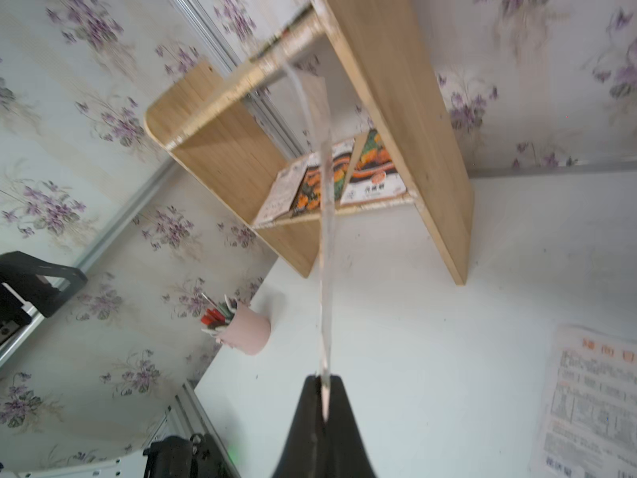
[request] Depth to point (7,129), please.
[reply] 51.3 centimeters or so.
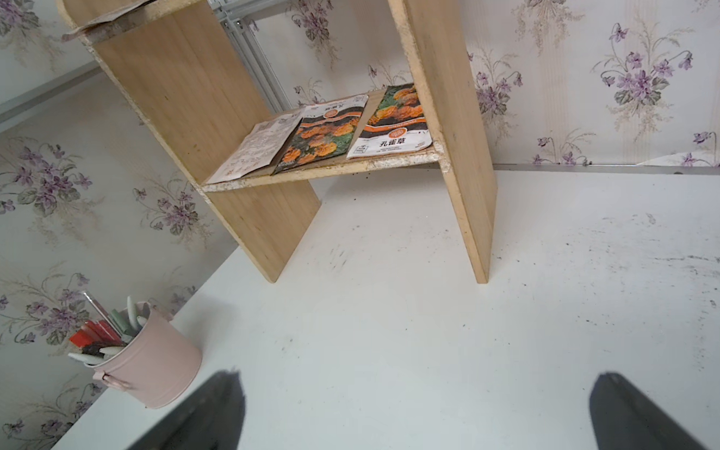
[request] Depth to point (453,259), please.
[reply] 55.9 centimeters or so.
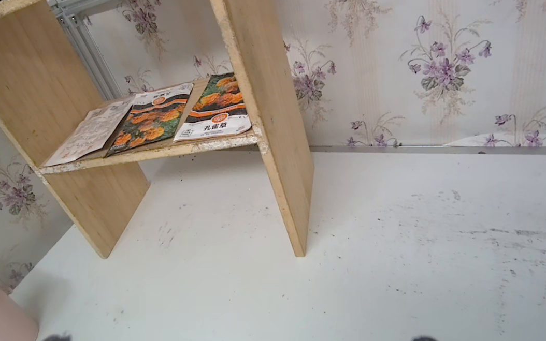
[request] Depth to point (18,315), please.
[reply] 52.1 centimeters or so.
